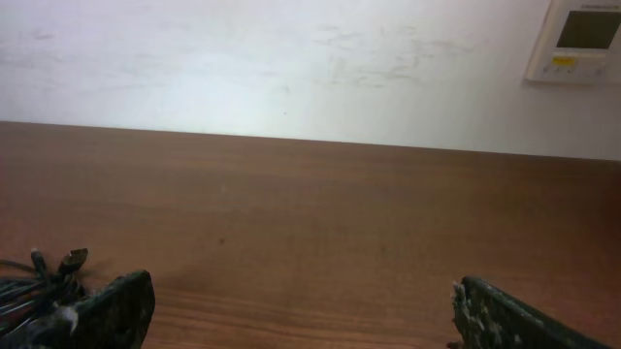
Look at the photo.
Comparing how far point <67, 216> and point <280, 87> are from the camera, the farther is point <280, 87>.
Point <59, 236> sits 36 centimetres from the camera.
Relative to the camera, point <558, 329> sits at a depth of 6 centimetres.
